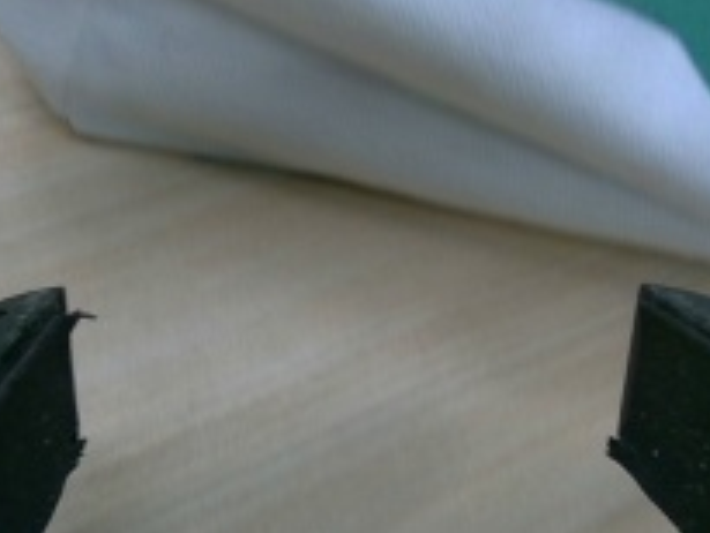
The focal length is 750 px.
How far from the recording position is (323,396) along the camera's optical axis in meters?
0.13

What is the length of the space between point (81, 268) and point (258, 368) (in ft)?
0.12

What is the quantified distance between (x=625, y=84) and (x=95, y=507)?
105mm

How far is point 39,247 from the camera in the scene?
0.13 metres

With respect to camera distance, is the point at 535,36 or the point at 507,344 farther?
the point at 507,344

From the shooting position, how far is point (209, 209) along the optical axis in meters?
0.14

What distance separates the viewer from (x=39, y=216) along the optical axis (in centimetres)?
13.4

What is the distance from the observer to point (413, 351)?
13.6 cm

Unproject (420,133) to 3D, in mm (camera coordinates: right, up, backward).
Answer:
(11, 23, -131)

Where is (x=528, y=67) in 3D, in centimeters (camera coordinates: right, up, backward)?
(2.6, 3.0, -11.6)

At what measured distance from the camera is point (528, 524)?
126 millimetres

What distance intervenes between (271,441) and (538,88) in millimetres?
70

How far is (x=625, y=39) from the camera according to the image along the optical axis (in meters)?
0.12

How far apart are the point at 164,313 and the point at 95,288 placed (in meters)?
0.01

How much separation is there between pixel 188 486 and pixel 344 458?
2.6 centimetres

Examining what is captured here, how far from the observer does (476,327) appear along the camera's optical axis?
14.1 centimetres

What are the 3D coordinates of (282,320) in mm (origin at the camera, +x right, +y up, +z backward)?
(-13, -10, -134)

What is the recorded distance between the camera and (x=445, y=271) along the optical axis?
146 mm
